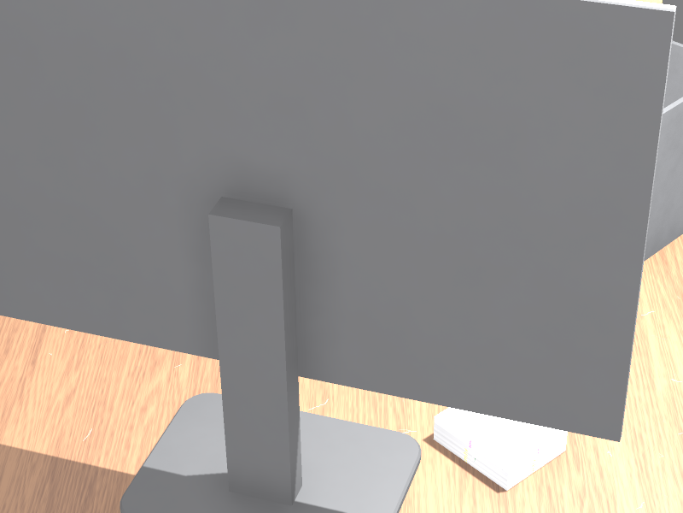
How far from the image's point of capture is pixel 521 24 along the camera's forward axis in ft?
3.001

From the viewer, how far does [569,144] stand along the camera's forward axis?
37.40 inches

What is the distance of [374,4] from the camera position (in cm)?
94.0

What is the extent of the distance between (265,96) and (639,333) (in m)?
0.537

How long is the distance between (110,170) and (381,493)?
346 mm

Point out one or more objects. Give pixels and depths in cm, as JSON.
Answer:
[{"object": "box", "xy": [498, 444], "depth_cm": 121.5}]

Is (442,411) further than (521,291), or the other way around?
(442,411)

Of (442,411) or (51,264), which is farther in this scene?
(442,411)

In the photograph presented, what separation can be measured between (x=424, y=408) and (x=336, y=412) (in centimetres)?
7.8

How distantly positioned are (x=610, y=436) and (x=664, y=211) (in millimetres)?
455

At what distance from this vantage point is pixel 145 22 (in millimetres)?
1005

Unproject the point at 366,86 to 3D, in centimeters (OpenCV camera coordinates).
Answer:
(1.7, -11.3, 97.6)

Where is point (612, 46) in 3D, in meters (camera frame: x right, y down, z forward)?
(0.168, -0.130, 0.903)

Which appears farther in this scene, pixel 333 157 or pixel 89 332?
pixel 89 332

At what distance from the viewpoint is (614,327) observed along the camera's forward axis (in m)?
1.017

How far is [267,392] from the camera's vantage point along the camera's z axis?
3.681ft

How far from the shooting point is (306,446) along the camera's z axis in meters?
1.241

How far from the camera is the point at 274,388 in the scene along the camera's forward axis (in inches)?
43.98
